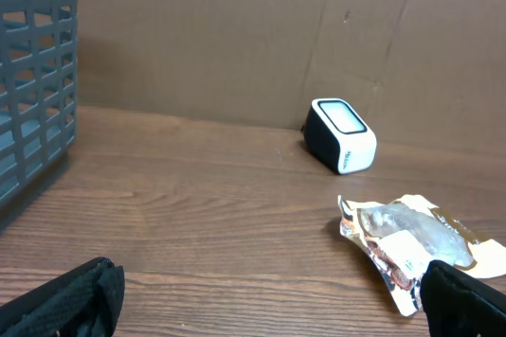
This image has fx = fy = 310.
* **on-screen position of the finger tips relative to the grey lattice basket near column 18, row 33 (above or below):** Below.
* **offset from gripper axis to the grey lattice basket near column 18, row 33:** Left: 20.4 cm, up: 6.1 cm.
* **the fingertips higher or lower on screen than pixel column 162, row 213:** Lower.
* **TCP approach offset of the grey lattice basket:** 20.5 cm.
